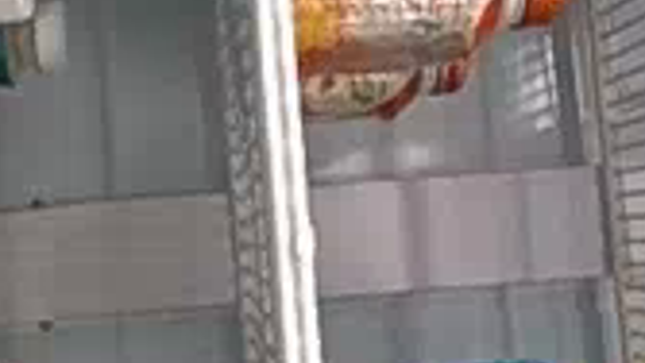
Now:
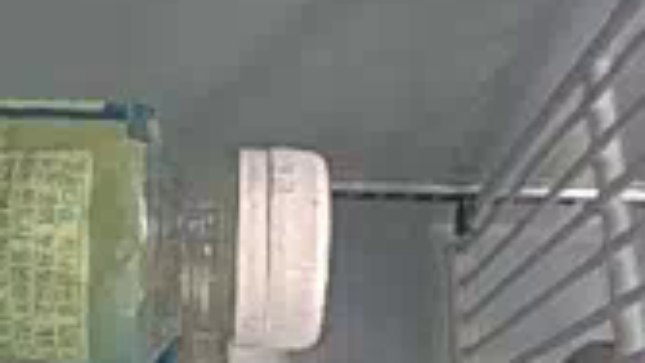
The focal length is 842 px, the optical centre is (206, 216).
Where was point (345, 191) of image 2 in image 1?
out of view
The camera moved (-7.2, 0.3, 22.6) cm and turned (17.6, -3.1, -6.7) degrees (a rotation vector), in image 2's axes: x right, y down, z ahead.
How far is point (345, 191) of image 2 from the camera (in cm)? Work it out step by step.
Same point in image 1: out of view, so can't triangulate
Estimated depth ≈ 42.1 cm
